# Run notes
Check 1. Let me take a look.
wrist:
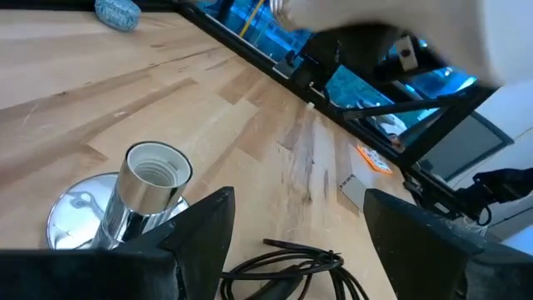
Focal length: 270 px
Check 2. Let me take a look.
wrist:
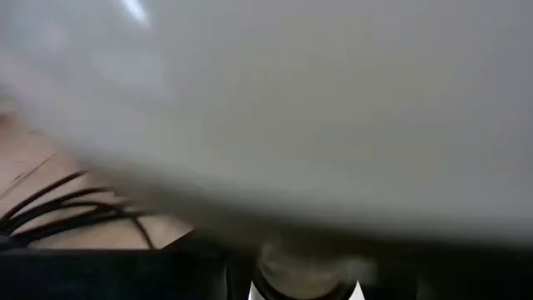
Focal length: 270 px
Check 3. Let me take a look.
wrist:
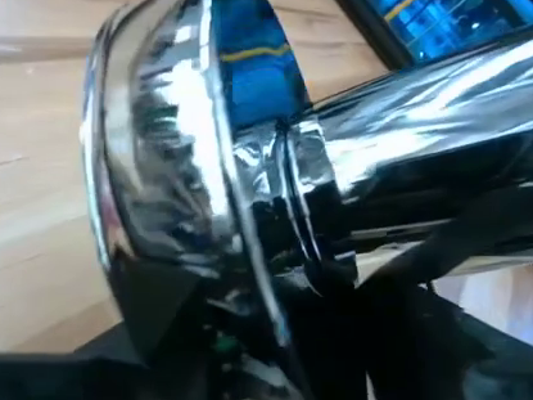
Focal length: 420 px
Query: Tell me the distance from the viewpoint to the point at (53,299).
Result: Somewhere near 0.132 m.
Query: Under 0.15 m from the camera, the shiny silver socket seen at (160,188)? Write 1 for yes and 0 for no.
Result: 1
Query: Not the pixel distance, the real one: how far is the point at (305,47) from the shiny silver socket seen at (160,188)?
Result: It's about 0.375 m.
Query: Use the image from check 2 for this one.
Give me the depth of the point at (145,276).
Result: Maybe 0.036 m.
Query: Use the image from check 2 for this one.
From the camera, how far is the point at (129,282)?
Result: Approximately 0.036 m.
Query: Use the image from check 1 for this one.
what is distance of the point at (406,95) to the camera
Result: It's about 1.008 m away.
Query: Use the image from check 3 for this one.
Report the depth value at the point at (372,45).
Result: Roughly 0.571 m from the viewpoint.
